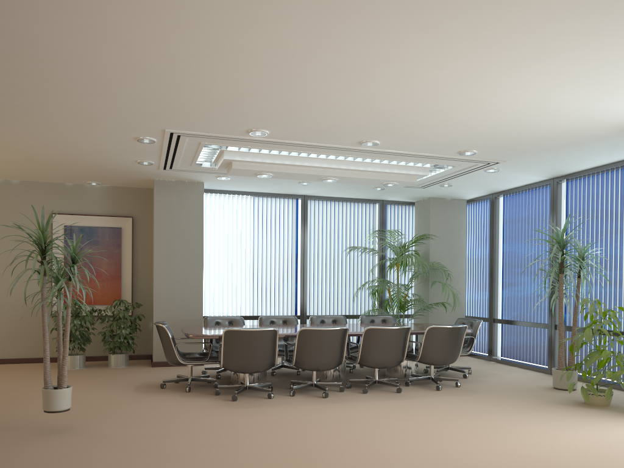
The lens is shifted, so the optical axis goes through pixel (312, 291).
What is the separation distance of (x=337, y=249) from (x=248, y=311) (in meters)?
2.10

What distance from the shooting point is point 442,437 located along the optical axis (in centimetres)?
483

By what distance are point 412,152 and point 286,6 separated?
12.4 feet

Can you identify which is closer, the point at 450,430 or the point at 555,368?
the point at 450,430

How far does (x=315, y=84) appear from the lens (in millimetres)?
4510

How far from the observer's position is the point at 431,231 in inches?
401

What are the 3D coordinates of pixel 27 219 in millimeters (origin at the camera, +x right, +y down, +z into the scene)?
(-4743, -1190, 8946)

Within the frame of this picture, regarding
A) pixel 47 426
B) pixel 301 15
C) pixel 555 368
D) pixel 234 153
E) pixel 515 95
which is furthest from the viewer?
pixel 555 368

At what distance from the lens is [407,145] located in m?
6.44

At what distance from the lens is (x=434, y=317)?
10.2 m

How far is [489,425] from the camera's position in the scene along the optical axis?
17.2 ft

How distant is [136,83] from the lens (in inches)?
178

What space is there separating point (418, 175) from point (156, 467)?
18.0 feet

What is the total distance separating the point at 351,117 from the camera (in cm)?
541

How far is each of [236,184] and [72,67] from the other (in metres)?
4.95

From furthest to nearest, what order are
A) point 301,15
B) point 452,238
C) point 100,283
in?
point 452,238 > point 100,283 > point 301,15

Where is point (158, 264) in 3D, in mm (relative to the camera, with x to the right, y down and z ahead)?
(-2490, -437, 8695)

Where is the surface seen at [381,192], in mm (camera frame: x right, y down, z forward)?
(1257, -1787, 9767)

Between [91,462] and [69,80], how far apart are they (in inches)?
122

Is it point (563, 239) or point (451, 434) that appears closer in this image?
point (451, 434)

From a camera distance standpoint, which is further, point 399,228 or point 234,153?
point 399,228

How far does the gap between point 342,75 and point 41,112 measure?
3.09 metres

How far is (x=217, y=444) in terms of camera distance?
4544 mm
